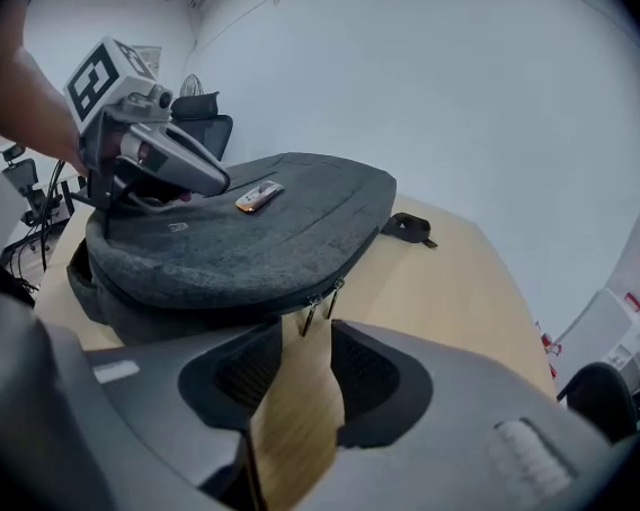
Who is nearer to the camera, the surface at (248, 187) or the surface at (214, 104)? Format: JSON
Answer:
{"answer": "surface at (248, 187)"}
Determine the distance from the surface at (248, 187) to the surface at (399, 132). (Unit: centimeters) No need to be exact. Format: JSON
Answer:
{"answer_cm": 68}
What's the camera's distance to the surface at (401, 242) (centimeters)? No need to be exact. Format: JSON
Answer:
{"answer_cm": 30}
Estimate the distance between the camera and the surface at (402, 131). (Unit: centimeters) No need to be exact. Format: JSON
Answer:
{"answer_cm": 56}
